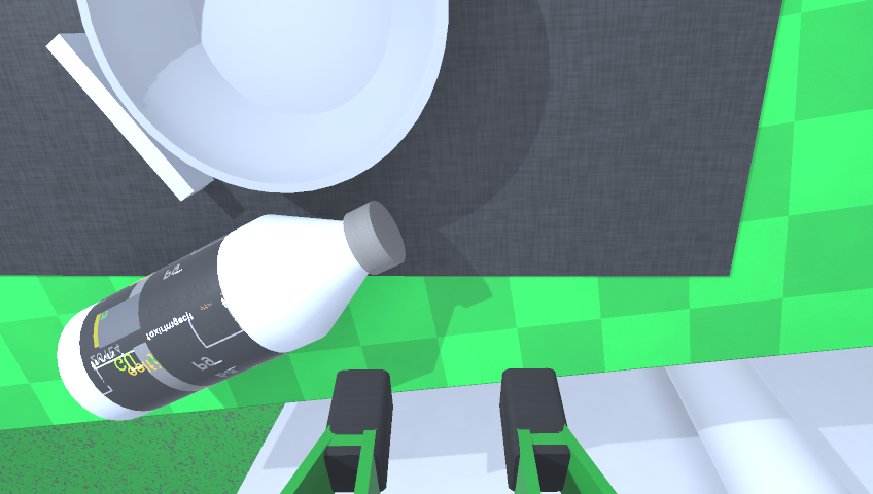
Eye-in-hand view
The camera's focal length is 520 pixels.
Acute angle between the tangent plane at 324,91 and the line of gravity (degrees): 90 degrees
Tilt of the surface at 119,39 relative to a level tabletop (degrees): 64 degrees
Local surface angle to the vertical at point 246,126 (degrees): 42 degrees
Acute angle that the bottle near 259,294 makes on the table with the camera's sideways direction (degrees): 28 degrees
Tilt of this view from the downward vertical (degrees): 24 degrees
